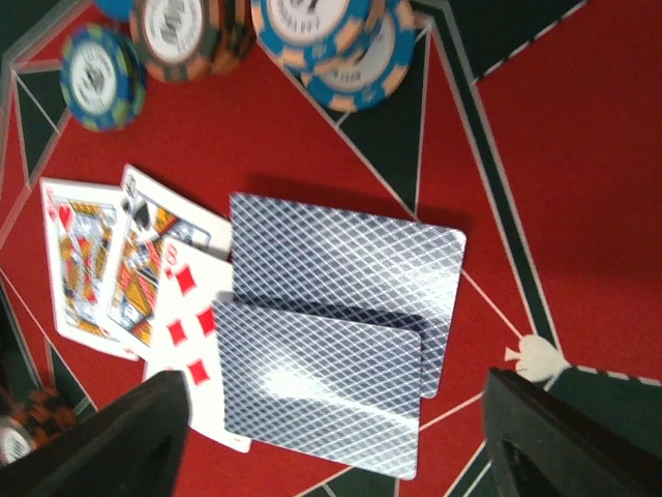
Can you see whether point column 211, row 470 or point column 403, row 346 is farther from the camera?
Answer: point column 211, row 470
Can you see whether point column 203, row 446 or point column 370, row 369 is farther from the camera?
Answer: point column 203, row 446
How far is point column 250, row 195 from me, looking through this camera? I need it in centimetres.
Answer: approx. 15.6 centimeters
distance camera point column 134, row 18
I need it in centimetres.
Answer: approx. 14.3 centimeters
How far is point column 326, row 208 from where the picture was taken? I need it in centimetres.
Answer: approx. 13.9 centimeters
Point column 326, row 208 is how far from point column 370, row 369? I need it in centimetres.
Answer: approx. 5.9 centimeters
